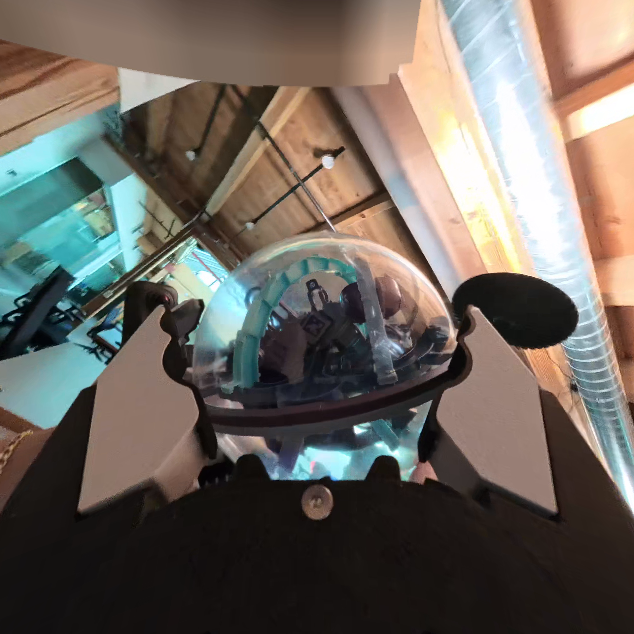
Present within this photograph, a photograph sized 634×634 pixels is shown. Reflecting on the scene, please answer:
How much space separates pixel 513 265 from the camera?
1.94m

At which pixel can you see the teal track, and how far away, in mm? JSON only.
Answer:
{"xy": [261, 308], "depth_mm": 123}

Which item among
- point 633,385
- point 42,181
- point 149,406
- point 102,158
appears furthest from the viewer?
point 102,158

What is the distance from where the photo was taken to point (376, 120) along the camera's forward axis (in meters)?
1.46

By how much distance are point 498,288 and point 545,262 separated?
0.91 meters

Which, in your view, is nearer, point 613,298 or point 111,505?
point 111,505

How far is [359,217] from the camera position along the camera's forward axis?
283.1 cm

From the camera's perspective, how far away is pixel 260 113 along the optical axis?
2939 millimetres

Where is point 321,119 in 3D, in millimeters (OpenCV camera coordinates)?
(43, -1929, 2592)

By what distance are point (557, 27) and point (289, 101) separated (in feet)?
5.96

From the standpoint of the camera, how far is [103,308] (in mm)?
4536

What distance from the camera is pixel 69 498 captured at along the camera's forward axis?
53 mm

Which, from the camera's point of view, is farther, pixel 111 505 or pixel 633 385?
pixel 633 385

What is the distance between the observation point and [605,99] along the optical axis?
1268 millimetres

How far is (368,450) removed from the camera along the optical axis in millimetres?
115

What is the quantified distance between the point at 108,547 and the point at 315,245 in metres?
0.12

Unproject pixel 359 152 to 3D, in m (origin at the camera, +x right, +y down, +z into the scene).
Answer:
(0.419, -1.618, 2.609)
